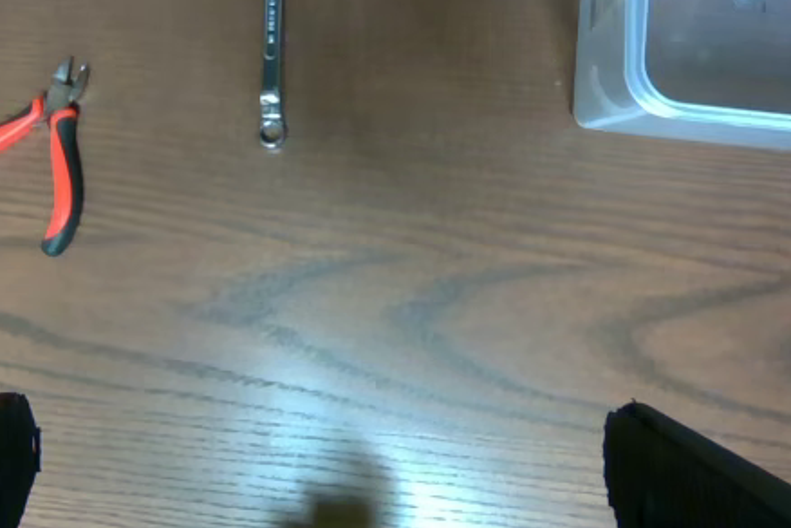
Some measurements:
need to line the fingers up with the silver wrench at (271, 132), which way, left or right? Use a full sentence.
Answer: Relative to the end effector, the silver wrench at (271, 132) falls on the left.
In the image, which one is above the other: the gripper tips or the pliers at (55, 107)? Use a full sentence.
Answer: In the image, the pliers at (55, 107) is above the gripper tips.
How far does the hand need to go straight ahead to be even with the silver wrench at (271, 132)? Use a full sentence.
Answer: Ignoring sideways offset, the silver wrench at (271, 132) is ahead of the fingertips along the approach axis by 9.6 inches.
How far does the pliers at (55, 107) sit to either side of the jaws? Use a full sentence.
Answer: Lining my fingers up with the pliers at (55, 107) takes a sideways move of 6.0 inches to the left.
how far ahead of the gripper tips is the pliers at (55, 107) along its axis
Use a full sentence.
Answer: The axial distance from the jaws to the pliers at (55, 107) is 10.1 inches.
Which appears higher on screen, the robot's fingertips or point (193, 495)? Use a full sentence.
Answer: The robot's fingertips are higher in the frame.
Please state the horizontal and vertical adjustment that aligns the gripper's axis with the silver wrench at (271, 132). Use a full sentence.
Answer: The alignment correction needed for the silver wrench at (271, 132) in the gripper frame is 1.1 inches to the left and 1.0 inches down.
